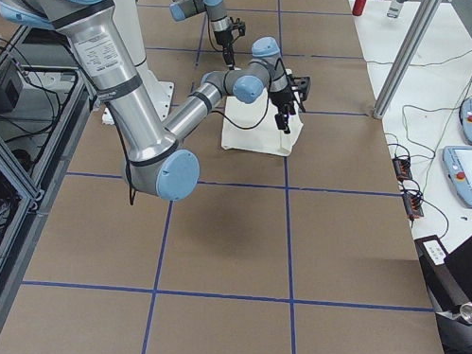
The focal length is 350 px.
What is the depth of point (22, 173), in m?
2.012
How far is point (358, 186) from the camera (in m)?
1.244
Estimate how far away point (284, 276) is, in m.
1.051
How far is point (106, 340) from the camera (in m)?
0.945
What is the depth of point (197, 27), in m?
1.841
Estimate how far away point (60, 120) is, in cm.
244.0
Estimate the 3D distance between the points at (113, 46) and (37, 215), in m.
1.796
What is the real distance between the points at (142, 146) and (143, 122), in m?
0.052
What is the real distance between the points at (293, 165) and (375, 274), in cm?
46.9
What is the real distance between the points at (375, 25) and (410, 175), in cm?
114.9
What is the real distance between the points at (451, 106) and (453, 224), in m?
0.676
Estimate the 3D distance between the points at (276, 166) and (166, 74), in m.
0.711
